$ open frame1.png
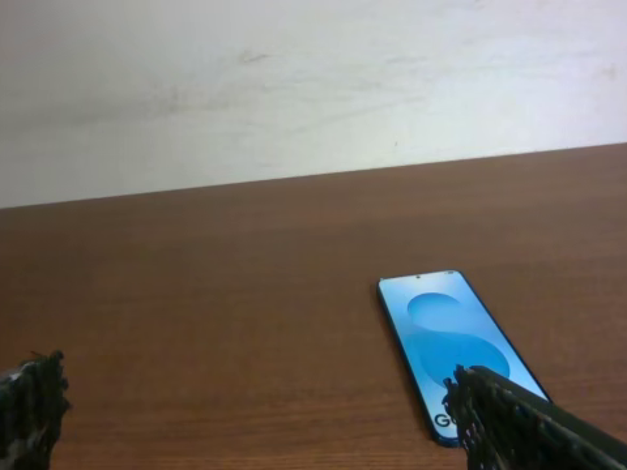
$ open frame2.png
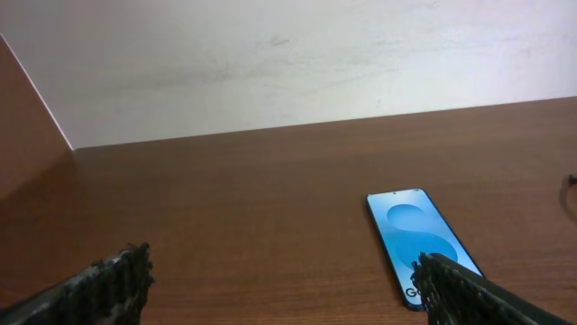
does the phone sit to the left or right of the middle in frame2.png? Right.
